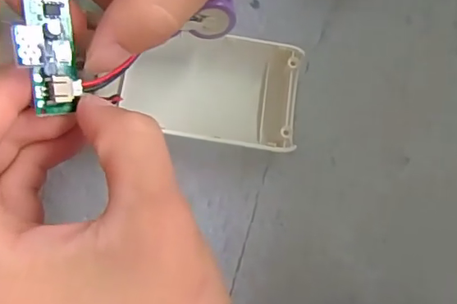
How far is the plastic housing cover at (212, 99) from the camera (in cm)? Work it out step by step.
Endpoints: (95, 93), (293, 124)
True span ~ 7.8 cm
Span in the image = sqrt((293 - 95)**2 + (124 - 93)**2) = 200 px
Focal length ~ 500 px
Depth = focal length * true span / span in the image = 500 * 7.8 / 200 = 19.5 cm
